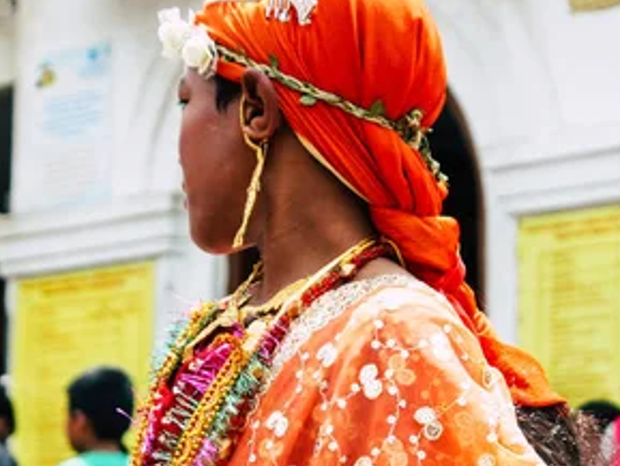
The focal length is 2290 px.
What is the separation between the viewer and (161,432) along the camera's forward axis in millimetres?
2670

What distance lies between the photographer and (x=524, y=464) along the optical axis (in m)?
2.42

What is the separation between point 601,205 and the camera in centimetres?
849

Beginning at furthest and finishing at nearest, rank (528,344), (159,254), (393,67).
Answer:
(159,254) > (528,344) > (393,67)

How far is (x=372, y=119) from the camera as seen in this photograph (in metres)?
2.58

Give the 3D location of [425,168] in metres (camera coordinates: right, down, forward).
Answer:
(0.13, -0.07, 2.64)

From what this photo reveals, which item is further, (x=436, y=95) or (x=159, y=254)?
(x=159, y=254)

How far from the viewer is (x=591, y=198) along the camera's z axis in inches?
335

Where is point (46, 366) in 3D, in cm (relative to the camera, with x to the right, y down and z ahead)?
(-124, 63, 1078)

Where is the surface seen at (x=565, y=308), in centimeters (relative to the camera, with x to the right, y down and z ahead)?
(95, 28, 859)

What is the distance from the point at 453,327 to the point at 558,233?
623cm

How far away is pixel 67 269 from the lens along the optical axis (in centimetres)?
1069

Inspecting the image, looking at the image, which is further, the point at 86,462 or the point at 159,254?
the point at 159,254

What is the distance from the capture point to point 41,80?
1096cm

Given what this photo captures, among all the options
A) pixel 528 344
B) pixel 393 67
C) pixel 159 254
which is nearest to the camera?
pixel 393 67

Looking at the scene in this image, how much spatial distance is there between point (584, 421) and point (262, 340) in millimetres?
436

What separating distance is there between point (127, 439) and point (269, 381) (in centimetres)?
803

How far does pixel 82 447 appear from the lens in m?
6.84

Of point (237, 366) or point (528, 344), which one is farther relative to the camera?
point (528, 344)

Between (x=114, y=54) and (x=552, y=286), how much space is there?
2.85 m

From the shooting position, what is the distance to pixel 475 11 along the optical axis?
9.13 metres

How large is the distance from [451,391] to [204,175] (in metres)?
0.43

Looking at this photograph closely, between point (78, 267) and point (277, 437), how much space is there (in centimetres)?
824
